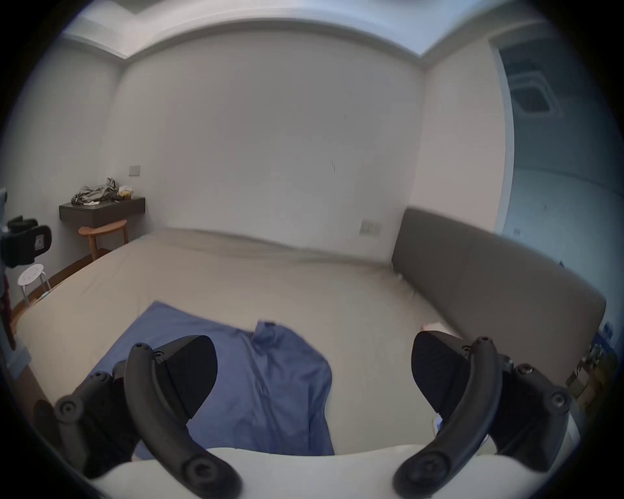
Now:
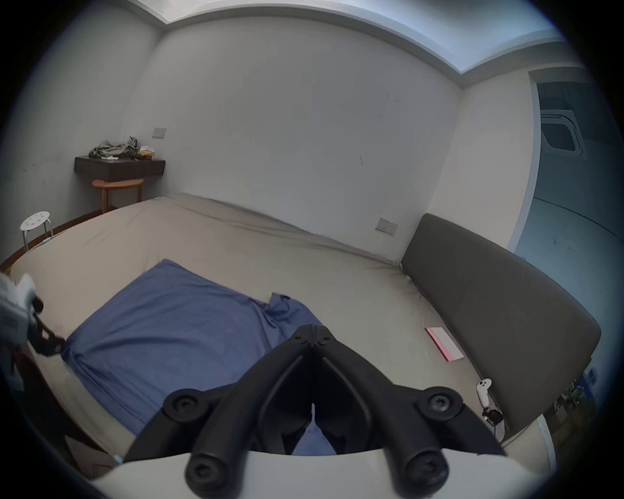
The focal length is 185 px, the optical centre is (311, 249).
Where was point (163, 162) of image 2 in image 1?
[142, 199]
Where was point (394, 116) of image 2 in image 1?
[360, 115]
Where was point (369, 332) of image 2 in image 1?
[361, 343]
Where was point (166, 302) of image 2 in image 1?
[161, 343]
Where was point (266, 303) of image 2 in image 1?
[253, 332]
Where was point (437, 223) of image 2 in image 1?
[421, 215]
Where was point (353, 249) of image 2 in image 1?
[341, 256]
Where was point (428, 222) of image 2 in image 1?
[411, 216]
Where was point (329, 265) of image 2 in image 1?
[316, 279]
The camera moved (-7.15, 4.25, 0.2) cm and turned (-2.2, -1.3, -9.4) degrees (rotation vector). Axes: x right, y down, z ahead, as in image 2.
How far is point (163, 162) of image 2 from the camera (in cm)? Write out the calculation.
Match in image 1: (142, 199)
Lens distortion: too large to triangulate
Depth ≈ 116.7 cm
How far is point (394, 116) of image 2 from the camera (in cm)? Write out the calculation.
Match in image 1: (360, 115)
Lens distortion: too large to triangulate
Depth ≈ 106.8 cm
